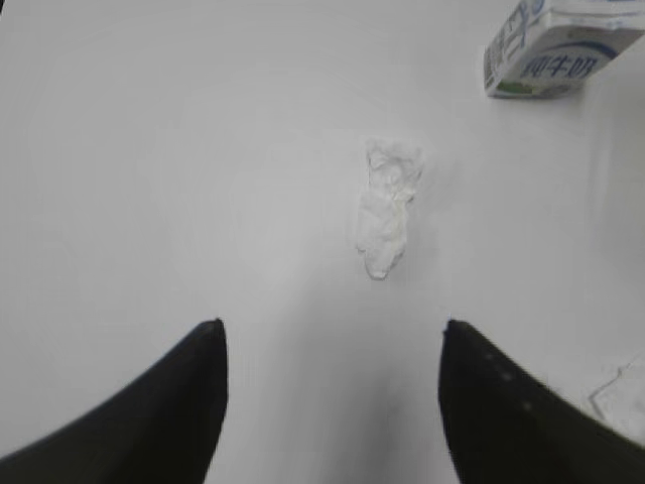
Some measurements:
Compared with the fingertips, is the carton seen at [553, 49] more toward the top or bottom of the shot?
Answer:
top
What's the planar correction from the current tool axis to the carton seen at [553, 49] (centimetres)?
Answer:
14.1 centimetres right, 6.3 centimetres up
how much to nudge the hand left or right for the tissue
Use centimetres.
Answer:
4.1 centimetres right
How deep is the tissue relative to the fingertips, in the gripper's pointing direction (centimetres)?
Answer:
approximately 23.1 centimetres
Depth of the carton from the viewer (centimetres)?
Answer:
approximately 31.4 centimetres
